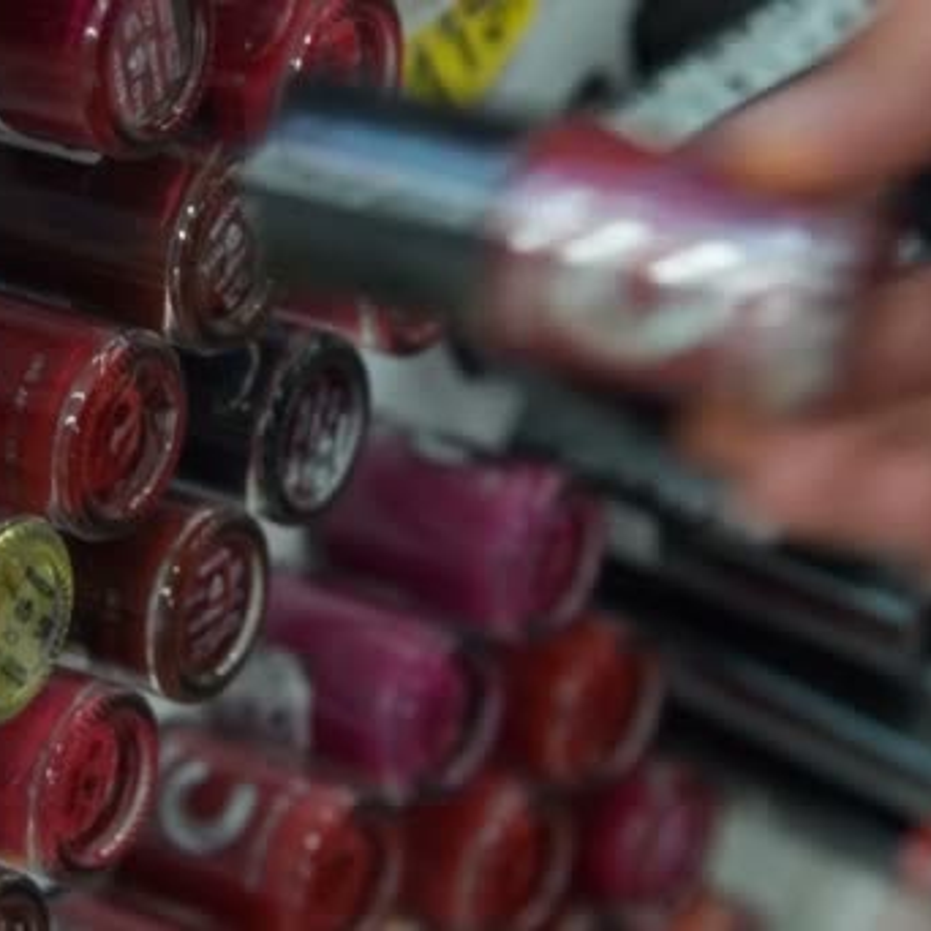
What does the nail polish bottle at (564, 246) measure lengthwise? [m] 0.068m
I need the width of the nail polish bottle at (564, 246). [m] 0.027m
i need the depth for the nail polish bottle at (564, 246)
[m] 0.356m
